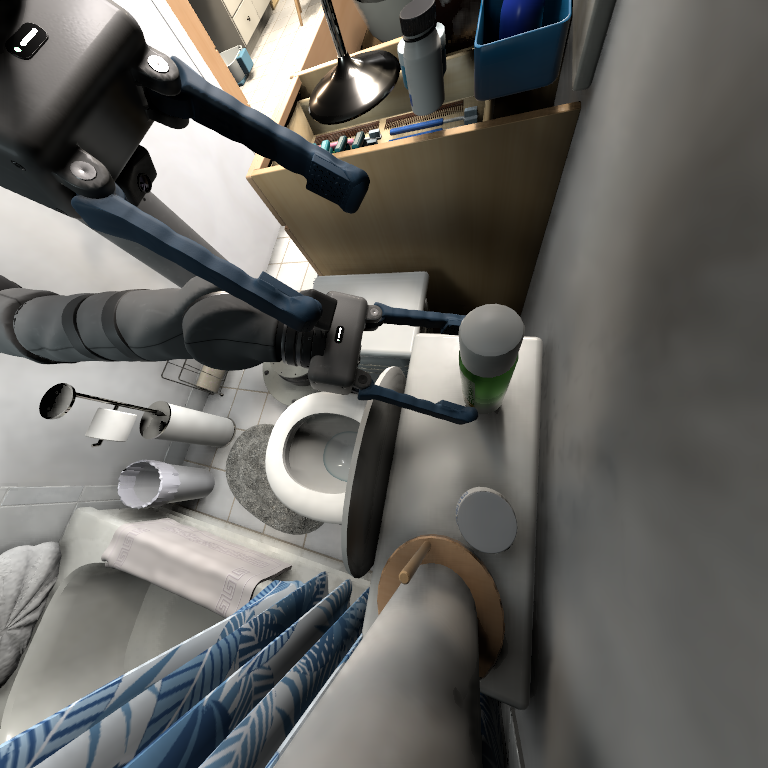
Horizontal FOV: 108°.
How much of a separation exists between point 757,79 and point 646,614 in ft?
0.77

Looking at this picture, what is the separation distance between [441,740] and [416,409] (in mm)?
212

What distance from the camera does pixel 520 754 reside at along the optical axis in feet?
1.11

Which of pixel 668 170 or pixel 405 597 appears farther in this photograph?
pixel 405 597

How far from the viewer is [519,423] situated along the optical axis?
38.1 cm

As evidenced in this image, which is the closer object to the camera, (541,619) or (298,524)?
(541,619)

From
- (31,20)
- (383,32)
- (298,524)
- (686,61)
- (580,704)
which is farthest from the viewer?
(298,524)

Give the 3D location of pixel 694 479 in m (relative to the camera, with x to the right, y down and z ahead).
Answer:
(0.132, 0.041, 0.117)

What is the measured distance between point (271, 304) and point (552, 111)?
48.1cm

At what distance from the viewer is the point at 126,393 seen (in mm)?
1178

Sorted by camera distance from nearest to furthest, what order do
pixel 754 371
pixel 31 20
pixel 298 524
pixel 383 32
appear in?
pixel 754 371 < pixel 31 20 < pixel 383 32 < pixel 298 524

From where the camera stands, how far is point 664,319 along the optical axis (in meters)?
0.15

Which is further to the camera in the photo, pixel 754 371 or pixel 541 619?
pixel 541 619

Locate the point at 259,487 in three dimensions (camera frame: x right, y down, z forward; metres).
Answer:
(-0.562, 0.468, 1.246)

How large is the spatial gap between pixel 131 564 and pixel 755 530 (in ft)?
4.42

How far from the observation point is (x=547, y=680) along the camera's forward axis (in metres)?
0.28

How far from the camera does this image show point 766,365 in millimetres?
92

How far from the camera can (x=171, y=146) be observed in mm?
1154

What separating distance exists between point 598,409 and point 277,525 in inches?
49.94

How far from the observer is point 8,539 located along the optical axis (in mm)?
908

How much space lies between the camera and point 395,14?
2.014 ft

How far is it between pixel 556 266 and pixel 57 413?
4.382ft

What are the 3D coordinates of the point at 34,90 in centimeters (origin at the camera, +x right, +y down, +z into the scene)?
(-14.9, -12.5, 11.8)
